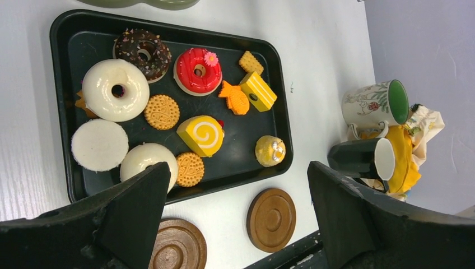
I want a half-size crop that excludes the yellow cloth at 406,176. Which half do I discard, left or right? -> right
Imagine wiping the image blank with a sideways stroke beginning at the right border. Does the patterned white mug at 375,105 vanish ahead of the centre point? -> yes
